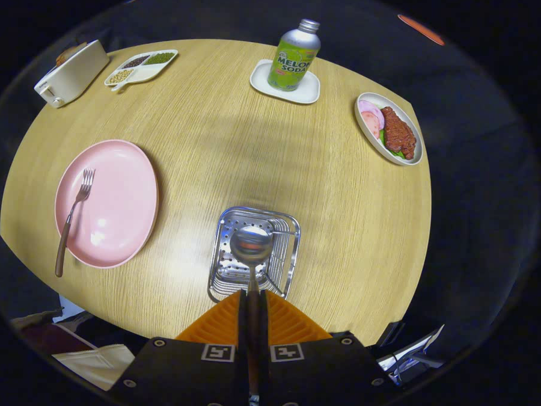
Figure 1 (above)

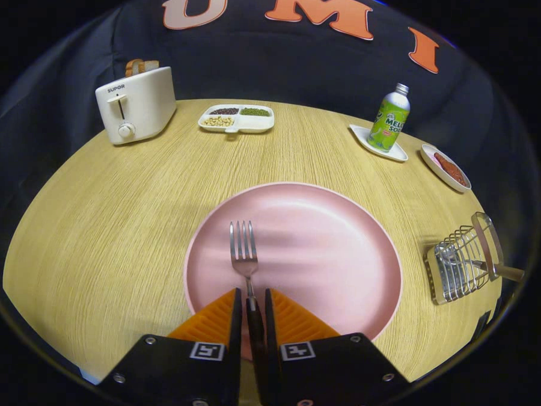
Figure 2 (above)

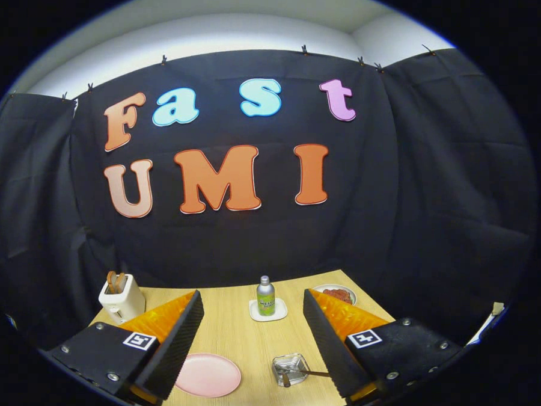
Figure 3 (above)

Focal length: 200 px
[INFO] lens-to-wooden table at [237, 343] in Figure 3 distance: 445 mm
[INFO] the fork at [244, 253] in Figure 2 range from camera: 171 mm
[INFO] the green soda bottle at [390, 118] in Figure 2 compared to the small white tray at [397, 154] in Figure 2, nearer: the green soda bottle
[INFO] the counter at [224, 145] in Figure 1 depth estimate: 278 mm
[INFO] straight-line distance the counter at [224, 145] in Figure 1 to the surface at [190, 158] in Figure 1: 56 mm
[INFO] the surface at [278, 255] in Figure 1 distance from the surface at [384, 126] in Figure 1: 363 mm
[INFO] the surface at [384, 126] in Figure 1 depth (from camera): 337 mm
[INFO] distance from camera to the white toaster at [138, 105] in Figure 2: 245 mm
